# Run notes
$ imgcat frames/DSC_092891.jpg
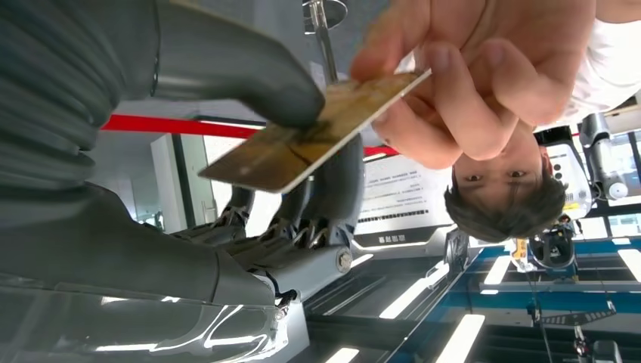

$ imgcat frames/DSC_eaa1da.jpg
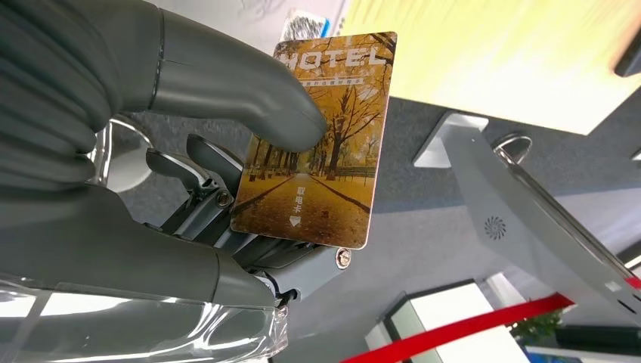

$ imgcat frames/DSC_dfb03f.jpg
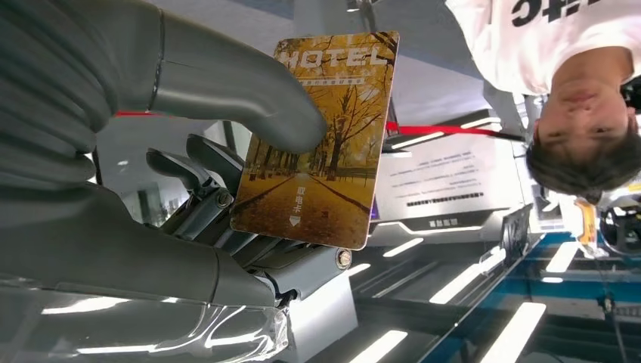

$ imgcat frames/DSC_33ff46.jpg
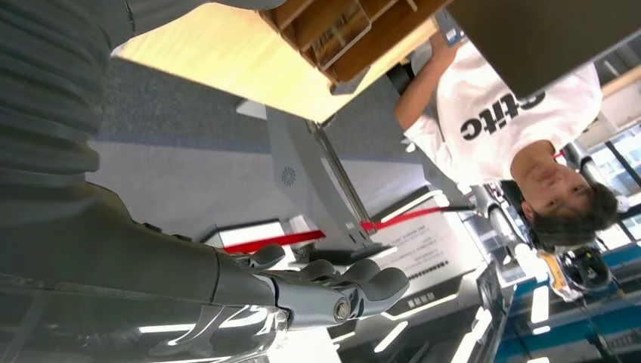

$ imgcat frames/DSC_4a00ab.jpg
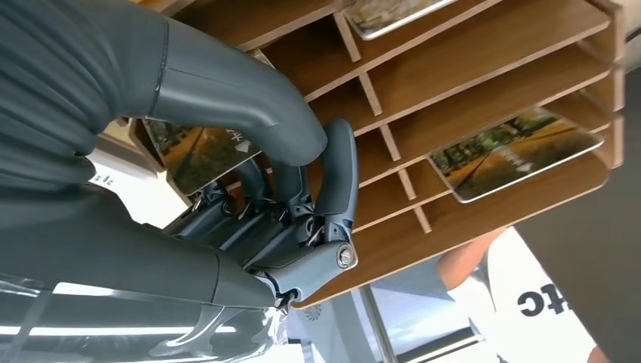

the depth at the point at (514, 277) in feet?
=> 2.8
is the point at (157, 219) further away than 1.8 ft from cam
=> no
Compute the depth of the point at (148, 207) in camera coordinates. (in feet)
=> 1.0
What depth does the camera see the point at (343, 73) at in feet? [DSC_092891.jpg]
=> 10.3
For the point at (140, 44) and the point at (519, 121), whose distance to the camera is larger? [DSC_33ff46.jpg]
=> point at (519, 121)
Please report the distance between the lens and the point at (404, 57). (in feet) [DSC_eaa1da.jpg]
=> 0.8
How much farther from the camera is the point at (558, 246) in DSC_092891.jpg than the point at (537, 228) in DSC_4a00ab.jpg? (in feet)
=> 4.9
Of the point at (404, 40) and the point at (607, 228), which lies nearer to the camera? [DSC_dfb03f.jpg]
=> point at (607, 228)
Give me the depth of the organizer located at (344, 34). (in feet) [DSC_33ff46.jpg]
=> 0.9
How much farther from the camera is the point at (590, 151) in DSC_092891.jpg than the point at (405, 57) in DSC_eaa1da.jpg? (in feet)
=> 5.0
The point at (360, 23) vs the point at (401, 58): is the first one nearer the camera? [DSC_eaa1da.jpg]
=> yes
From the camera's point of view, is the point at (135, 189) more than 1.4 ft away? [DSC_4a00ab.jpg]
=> no
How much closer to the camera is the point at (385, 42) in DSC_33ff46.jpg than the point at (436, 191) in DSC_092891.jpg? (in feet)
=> 26.2
